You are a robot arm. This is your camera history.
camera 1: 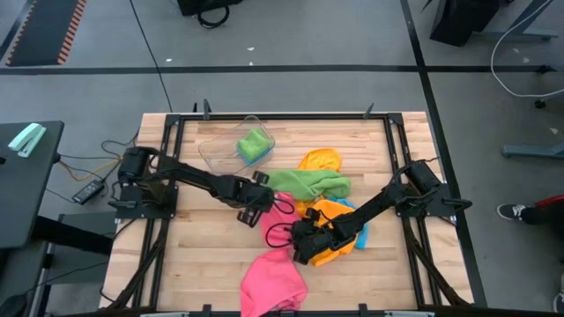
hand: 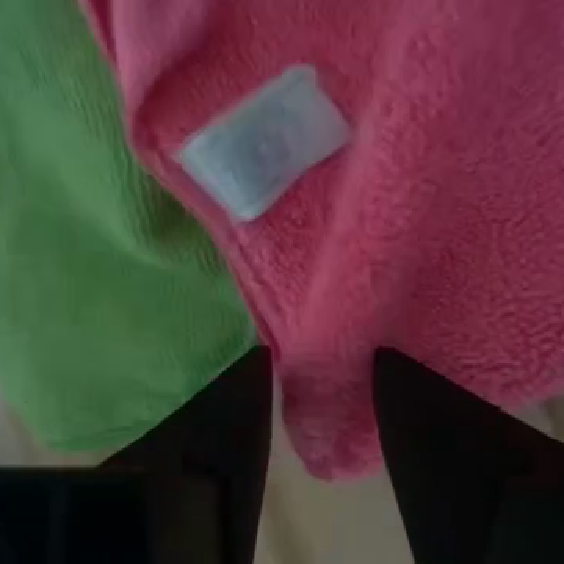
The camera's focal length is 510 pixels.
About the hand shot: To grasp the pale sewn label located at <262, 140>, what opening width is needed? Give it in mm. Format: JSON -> {"answer_mm": 19}
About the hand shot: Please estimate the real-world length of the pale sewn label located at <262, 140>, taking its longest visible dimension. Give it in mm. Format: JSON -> {"answer_mm": 32}
